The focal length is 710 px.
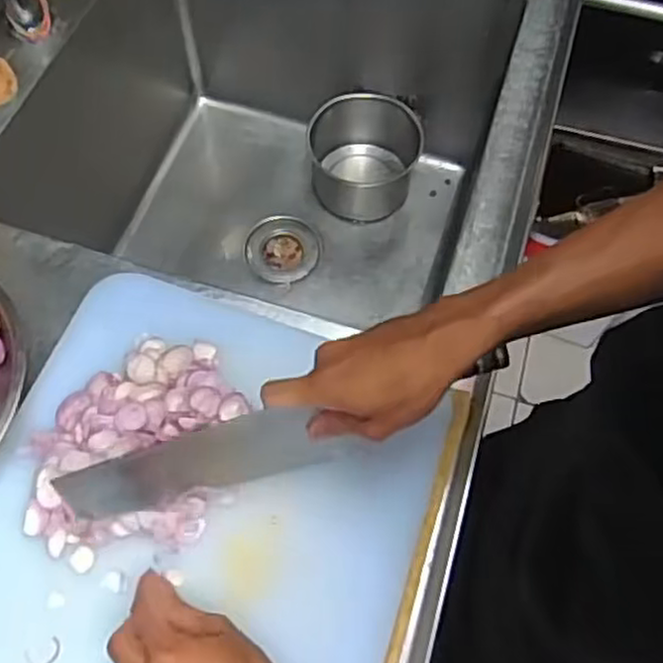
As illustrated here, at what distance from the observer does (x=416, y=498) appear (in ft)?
1.94

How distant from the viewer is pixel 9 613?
1.745 ft

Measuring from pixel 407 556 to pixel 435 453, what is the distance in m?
0.09

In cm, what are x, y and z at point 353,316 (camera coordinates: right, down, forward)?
(3.2, -2.6, 107.4)

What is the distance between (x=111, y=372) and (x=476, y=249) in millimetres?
365

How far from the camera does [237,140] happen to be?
48.38 inches

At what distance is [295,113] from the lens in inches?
45.79

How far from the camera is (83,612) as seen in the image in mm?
542

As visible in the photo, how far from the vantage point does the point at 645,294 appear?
1.475 ft

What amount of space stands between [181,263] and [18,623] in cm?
67.6

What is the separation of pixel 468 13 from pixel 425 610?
2.435 feet

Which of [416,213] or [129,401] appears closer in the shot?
[129,401]

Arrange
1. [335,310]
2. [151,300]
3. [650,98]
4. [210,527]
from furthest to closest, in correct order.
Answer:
[650,98]
[335,310]
[151,300]
[210,527]

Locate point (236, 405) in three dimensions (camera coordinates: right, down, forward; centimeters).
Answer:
(-7.9, 5.9, 59.2)

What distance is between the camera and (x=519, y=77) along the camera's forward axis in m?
0.80

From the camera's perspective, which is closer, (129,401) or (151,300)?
(129,401)

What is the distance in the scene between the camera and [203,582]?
1.795ft

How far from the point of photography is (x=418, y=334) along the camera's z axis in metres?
0.46

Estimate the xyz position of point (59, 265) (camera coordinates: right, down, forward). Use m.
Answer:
(-0.268, -0.067, 0.693)

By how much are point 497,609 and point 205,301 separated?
13.94 inches

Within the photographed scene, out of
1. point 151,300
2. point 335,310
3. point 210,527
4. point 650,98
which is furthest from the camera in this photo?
point 650,98

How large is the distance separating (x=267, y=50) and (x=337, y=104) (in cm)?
13.9

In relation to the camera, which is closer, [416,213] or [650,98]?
[416,213]
